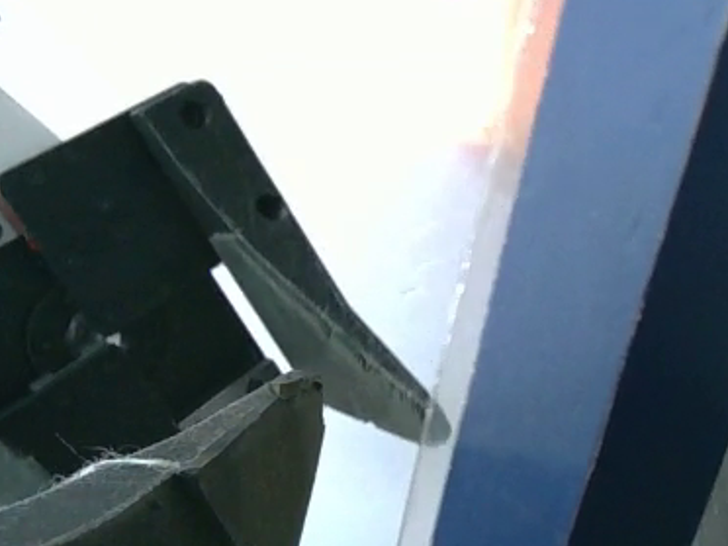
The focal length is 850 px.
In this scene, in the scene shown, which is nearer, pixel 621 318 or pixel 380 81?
pixel 621 318

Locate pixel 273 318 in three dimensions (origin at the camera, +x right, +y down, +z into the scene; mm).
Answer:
(-24, 13, 246)

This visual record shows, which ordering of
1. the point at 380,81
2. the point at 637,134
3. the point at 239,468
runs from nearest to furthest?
the point at 637,134 < the point at 239,468 < the point at 380,81

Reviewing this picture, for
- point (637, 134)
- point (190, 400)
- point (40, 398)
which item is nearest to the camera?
point (637, 134)

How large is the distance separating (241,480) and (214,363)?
0.15m

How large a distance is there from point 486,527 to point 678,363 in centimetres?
3.2

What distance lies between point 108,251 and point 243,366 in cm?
5.1

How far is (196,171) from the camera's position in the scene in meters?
0.24

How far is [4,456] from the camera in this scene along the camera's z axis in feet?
0.67

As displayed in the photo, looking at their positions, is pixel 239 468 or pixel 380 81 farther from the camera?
pixel 380 81

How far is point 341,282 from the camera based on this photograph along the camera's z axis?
785 mm

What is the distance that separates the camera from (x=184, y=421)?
0.26m

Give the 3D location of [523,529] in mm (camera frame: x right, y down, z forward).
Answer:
(19, 30, 98)

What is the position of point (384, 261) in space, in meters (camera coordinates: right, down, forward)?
(0.021, -0.011, 0.783)

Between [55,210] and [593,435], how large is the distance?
18.5cm

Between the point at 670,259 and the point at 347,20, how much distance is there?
695 mm

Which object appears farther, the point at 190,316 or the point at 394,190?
the point at 394,190

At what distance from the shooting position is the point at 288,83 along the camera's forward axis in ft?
2.46

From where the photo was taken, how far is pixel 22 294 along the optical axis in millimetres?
243

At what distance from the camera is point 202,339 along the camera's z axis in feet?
0.86

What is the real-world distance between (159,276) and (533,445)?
0.569ft

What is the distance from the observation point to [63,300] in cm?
24.6

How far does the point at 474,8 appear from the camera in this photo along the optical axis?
74.5 cm
